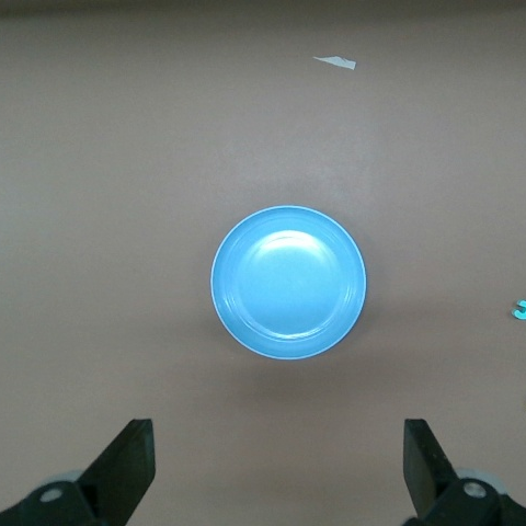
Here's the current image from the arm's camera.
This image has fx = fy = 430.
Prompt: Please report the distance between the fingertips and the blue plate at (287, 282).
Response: 15.7 inches

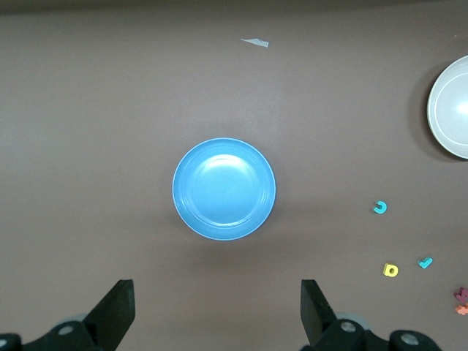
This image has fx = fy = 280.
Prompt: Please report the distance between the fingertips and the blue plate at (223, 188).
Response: 15.7 inches

